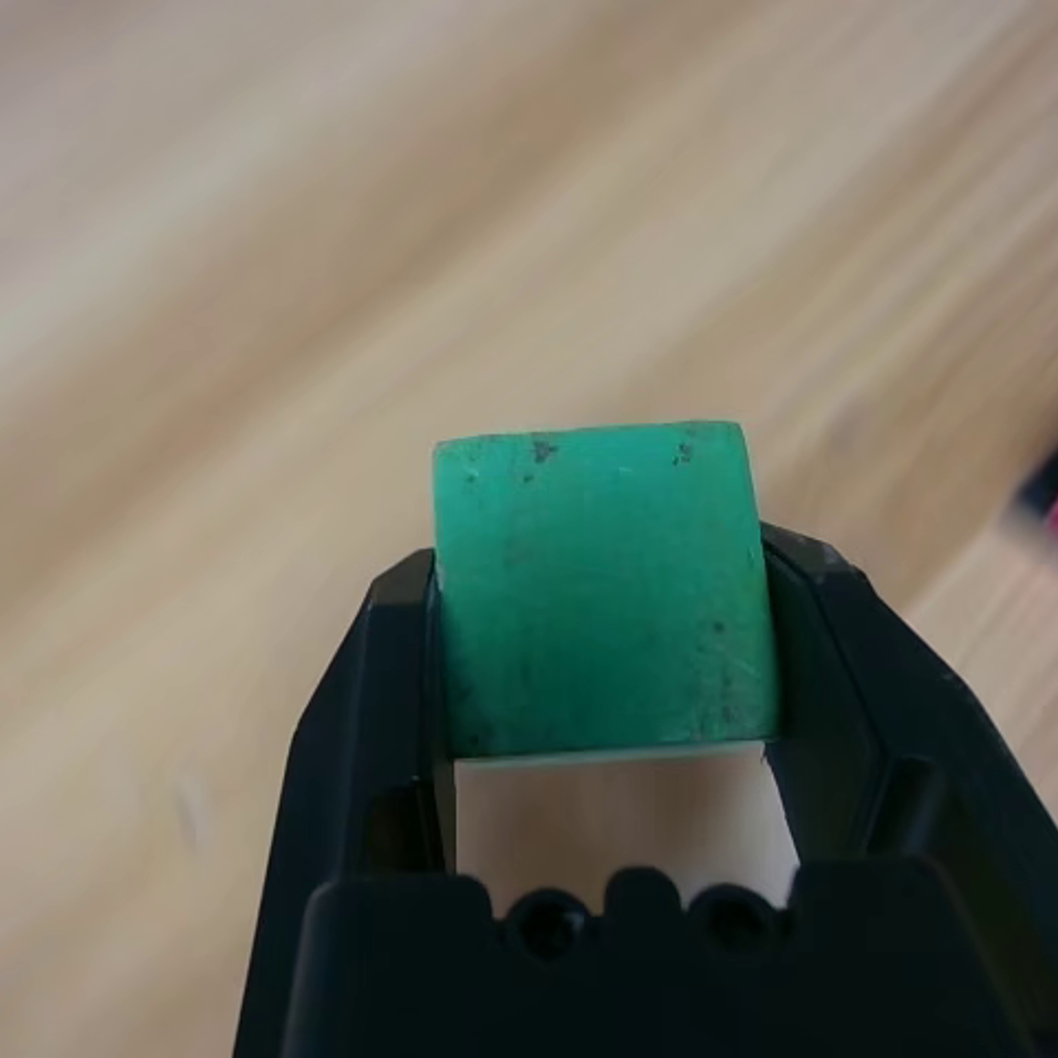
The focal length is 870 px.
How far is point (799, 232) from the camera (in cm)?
20.5
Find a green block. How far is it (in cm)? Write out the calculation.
Pixel: (598, 552)
Endpoints: (442, 603), (763, 580)
Apparent size = sqrt((763 - 442)^2 + (603 - 580)^2) = 322 px
Physical size: about 3.8 cm
Distance from the camera = focal length * physical size / apparent size = 870 * 3.8 / 322 = 10.3 cm
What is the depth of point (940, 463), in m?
0.177
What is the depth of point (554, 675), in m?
0.101
